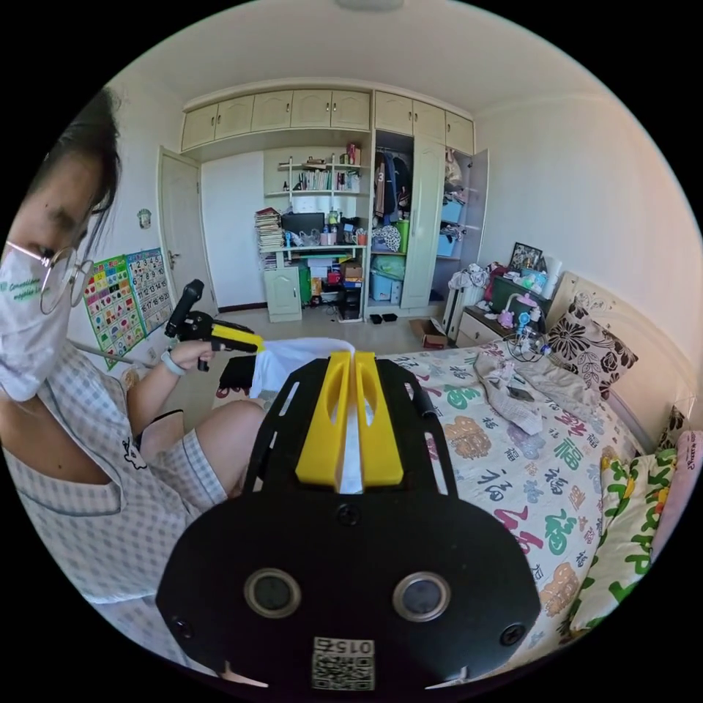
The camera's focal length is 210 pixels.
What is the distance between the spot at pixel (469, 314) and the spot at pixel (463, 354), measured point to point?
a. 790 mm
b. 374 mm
a.

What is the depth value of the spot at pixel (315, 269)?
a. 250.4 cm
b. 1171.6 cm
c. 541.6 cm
a.

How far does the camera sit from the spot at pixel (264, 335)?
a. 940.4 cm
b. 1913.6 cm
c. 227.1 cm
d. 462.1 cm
c.

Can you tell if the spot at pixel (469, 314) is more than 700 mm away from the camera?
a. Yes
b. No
a.

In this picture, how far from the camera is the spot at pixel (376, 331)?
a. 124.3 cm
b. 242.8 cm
b.

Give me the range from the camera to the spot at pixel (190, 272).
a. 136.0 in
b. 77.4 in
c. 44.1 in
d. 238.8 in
b.

